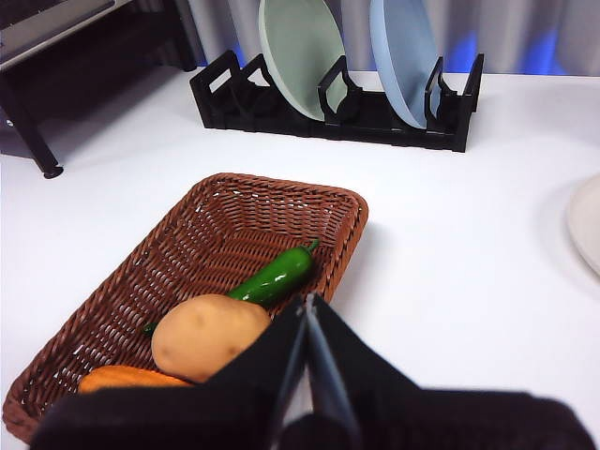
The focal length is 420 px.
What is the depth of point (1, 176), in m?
0.67
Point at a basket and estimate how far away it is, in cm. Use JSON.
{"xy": [232, 224], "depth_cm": 47.7}
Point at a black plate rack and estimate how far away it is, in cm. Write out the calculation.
Location: (242, 105)
Edges: (336, 139), (337, 61)
Size in the image = sqrt((337 - 336)**2 + (139 - 61)**2) = 78 px
Actual size ~ 11.5 cm
Depth = focal length * actual size / size in the image = 420 * 11.5 / 78 = 61.9 cm
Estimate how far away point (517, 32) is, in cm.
65.8
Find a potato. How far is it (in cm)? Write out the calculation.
Location: (209, 328)
Edges: (160, 368), (243, 300)
Size in the image = sqrt((243 - 160)**2 + (368 - 300)**2) = 107 px
Actual size ~ 7.6 cm
Depth = focal length * actual size / size in the image = 420 * 7.6 / 107 = 29.8 cm
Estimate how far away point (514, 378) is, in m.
0.33
